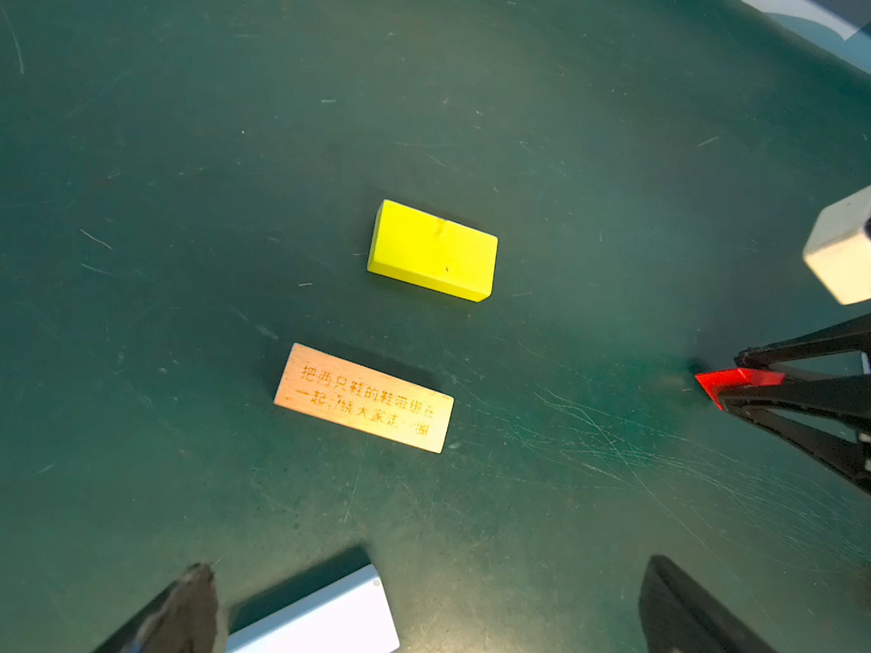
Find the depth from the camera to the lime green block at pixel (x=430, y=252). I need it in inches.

I'd estimate 7.6in.

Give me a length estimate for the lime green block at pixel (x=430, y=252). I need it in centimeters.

Around 5.8cm, longest side.

